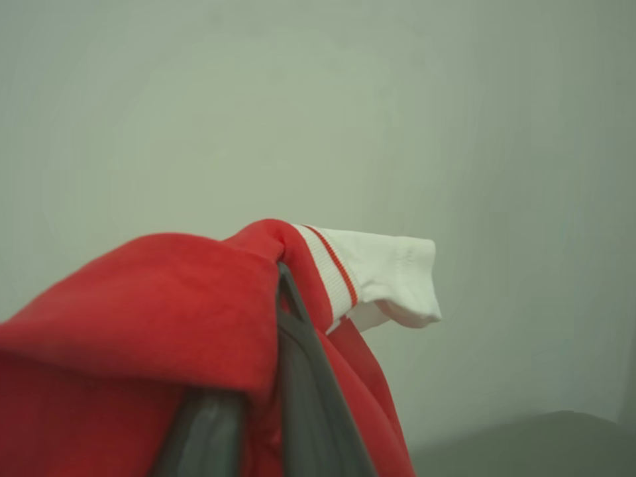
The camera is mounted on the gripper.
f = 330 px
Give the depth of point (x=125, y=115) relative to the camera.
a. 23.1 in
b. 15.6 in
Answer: b.
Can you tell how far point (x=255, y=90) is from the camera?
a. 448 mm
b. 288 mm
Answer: a.
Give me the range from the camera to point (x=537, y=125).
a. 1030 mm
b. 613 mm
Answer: b.
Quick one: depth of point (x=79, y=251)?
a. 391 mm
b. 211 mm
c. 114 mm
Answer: a.
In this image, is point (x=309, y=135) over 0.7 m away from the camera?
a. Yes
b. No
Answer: b.
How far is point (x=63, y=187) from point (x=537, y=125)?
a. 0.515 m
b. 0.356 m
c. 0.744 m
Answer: c.
